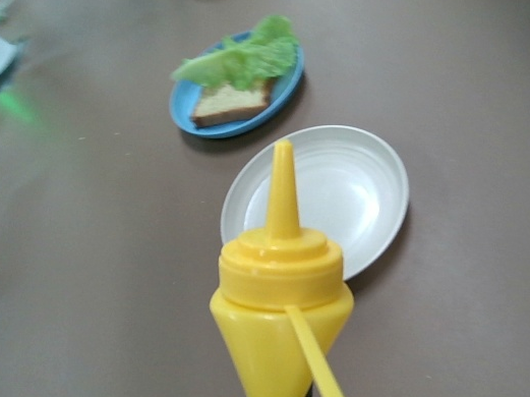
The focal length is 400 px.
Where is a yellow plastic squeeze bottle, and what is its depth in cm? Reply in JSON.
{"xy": [281, 264], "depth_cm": 11.2}
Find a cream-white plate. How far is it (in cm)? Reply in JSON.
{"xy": [350, 176], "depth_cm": 42.2}
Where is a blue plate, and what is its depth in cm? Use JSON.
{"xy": [185, 95], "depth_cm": 56.4}
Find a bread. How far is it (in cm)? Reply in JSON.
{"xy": [224, 103], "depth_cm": 52.5}
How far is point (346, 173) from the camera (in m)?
0.426
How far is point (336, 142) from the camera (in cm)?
43.8
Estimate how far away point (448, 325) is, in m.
0.330
